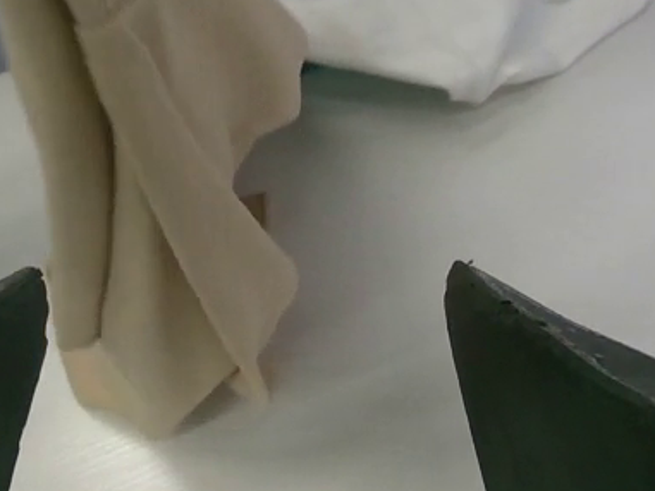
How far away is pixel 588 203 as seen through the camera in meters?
0.446

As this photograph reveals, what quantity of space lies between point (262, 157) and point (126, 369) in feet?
0.801

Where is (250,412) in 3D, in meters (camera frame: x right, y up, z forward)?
(-0.044, -0.094, 0.385)

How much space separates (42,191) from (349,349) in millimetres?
283

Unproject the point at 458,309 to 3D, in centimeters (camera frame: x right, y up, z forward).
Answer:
(2.8, -1.4, 14.8)

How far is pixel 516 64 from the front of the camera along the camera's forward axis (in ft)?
1.601

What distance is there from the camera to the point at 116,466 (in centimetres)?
37.4

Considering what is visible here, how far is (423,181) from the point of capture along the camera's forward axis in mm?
473

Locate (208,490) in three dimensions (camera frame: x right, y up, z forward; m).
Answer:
(-0.063, -0.129, 0.362)

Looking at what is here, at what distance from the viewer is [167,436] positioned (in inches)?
15.00

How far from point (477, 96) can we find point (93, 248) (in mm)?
321

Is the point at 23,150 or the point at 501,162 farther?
the point at 23,150

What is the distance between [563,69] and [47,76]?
16.65 inches

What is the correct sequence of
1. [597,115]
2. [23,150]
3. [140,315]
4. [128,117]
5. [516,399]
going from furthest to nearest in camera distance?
[23,150], [597,115], [140,315], [128,117], [516,399]

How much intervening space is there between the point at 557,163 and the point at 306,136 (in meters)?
0.180

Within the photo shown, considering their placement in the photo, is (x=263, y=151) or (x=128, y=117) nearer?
(x=128, y=117)

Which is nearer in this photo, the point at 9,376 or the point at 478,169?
the point at 9,376

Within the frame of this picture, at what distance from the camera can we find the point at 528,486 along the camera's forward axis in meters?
0.113

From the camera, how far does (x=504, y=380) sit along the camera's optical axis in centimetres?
12.2

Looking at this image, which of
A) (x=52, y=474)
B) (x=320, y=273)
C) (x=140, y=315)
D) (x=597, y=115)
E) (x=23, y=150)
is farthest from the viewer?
(x=23, y=150)

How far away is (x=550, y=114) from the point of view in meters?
0.498

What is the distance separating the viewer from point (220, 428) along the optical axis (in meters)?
0.382

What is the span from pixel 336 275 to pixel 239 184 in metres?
0.113
